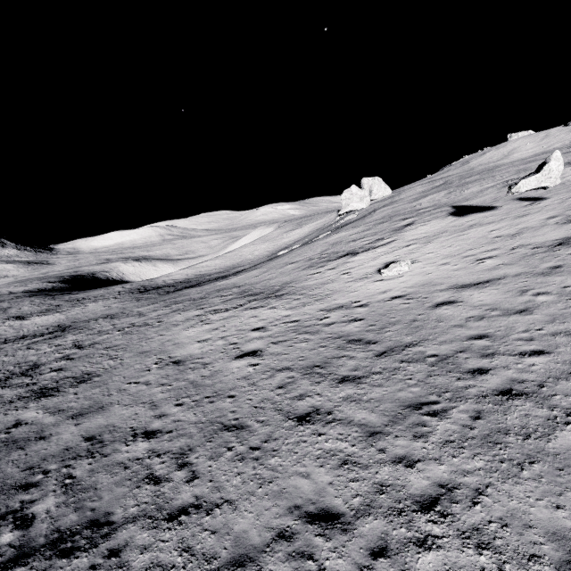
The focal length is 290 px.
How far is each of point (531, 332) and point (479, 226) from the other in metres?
14.6

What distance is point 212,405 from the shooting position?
36.7 ft

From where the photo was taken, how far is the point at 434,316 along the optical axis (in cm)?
1270

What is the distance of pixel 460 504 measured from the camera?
18.6 ft

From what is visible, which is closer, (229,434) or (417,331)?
(229,434)

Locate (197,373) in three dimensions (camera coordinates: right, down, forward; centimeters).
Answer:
(-436, 436, 1418)

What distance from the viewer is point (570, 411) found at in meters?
6.84

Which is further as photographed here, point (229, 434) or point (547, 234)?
point (547, 234)

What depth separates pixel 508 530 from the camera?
507cm

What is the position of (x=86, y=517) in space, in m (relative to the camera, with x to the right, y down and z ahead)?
(-5.30, 6.18, 7.62)

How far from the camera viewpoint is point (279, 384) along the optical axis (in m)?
11.3

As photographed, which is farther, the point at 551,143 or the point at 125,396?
the point at 551,143

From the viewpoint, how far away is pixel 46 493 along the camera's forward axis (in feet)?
28.8

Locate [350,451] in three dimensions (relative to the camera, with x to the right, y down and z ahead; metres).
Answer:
(1.70, 4.36, 7.52)

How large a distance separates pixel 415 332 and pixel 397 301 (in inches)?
137

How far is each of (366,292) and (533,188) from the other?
39.8ft

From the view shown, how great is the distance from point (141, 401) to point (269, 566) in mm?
9612

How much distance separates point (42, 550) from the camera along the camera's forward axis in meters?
6.99

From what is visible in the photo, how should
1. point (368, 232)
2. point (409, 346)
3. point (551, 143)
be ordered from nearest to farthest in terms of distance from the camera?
1. point (409, 346)
2. point (368, 232)
3. point (551, 143)

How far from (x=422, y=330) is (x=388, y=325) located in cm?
159

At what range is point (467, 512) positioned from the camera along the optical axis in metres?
5.50

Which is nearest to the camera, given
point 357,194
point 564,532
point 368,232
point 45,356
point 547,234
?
point 564,532

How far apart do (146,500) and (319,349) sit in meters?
8.07
